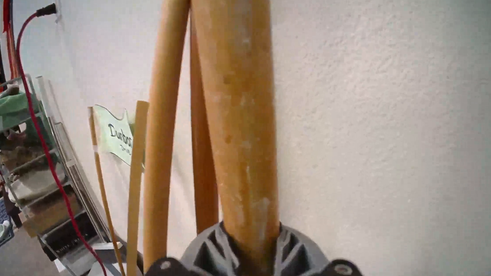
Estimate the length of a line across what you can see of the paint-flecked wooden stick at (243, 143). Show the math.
True span: about 2.8 cm
Edge pixels: (212, 145), (275, 142)
Span in the image = sqrt((275 - 212)^2 + (145 - 142)^2) = 63 px
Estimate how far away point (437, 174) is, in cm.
19.8
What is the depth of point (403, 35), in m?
0.165
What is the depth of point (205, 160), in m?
0.250
